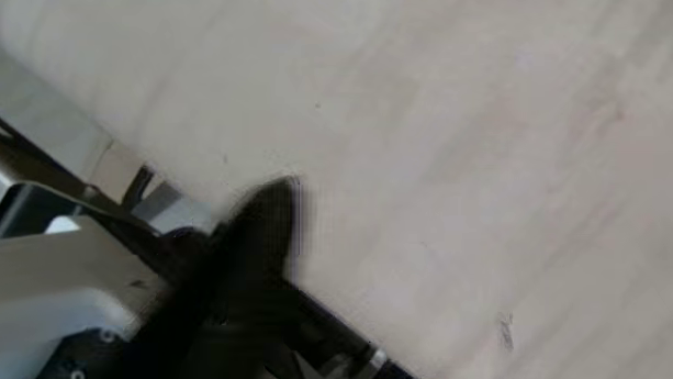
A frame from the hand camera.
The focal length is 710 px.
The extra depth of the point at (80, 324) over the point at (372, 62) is 209 millimeters.
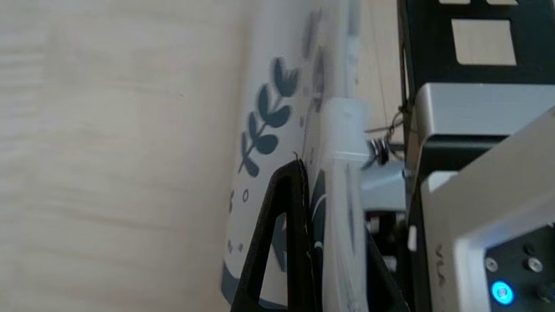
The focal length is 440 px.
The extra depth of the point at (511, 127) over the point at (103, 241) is 212 millimeters.
